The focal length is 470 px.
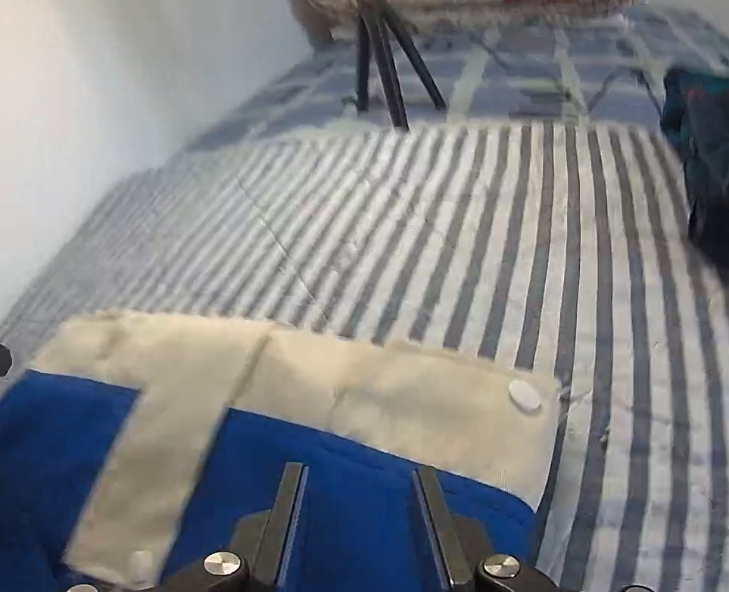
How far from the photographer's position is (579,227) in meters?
0.33

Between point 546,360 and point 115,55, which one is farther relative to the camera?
point 115,55

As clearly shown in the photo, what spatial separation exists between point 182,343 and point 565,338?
23.4 centimetres

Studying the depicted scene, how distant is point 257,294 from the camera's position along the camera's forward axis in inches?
14.41

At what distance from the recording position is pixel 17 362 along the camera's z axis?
1.232 feet

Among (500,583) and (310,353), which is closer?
(500,583)

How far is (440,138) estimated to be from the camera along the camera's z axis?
1.631 feet

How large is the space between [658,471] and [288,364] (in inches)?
7.98

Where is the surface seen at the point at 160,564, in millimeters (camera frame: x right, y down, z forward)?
(-98, 126, 183)

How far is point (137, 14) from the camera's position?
0.63m

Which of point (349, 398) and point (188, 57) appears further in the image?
point (188, 57)

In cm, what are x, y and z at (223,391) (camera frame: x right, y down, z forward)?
(-7.9, 5.3, 25.3)

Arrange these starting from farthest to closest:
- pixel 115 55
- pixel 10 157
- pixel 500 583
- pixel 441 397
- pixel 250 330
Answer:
pixel 115 55 > pixel 10 157 > pixel 250 330 > pixel 441 397 > pixel 500 583

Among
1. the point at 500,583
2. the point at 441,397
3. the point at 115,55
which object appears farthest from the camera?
the point at 115,55

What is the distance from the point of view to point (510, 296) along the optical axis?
29.4 cm

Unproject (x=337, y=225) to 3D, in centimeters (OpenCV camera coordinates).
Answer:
(-2.4, -6.2, 41.2)

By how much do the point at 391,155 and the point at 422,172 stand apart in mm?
57

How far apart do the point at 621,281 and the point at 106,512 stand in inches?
13.24

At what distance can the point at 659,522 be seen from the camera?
0.519 feet

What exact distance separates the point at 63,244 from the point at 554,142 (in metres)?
0.65

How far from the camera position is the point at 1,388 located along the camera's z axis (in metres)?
0.35

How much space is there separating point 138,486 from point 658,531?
0.848 feet

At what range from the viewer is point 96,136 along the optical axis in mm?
614
